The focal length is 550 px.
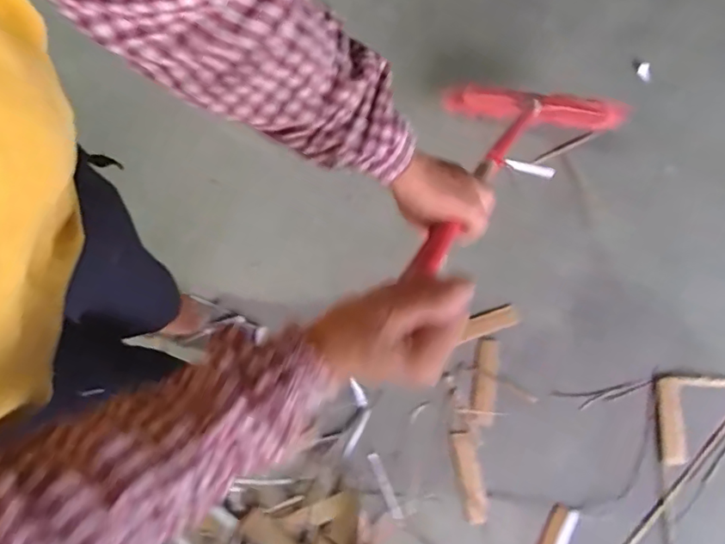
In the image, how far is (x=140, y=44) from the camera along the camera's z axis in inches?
11.95

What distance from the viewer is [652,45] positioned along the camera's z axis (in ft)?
4.235

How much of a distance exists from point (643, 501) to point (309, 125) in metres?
1.103

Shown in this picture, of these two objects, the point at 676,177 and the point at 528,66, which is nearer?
the point at 676,177

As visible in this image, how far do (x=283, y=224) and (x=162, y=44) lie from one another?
2.949 feet

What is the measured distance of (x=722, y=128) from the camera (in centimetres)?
126.3

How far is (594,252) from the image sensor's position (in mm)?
1179

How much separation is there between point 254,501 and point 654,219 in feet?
3.374

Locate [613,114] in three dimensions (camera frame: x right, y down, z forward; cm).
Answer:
(50.0, -31.4, 108.5)

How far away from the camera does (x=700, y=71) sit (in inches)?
50.18

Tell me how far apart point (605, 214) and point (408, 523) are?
0.778m

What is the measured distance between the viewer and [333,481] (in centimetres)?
108.0

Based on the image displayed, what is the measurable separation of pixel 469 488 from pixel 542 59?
106.6 centimetres

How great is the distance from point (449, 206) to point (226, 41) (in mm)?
238

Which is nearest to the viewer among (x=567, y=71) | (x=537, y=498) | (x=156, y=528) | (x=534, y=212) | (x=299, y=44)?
(x=156, y=528)

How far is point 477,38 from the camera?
144.7cm

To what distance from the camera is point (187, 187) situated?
3.871 feet

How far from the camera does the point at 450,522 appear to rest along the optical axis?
1077mm

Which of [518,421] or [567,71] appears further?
[567,71]

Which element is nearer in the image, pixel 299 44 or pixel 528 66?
pixel 299 44

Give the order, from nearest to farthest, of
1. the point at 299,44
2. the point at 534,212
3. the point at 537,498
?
the point at 299,44, the point at 537,498, the point at 534,212

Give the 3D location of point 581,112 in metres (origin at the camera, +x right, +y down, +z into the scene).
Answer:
(0.445, -0.324, 1.107)

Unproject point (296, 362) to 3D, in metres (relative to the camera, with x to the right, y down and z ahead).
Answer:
(-0.039, 0.054, 0.322)
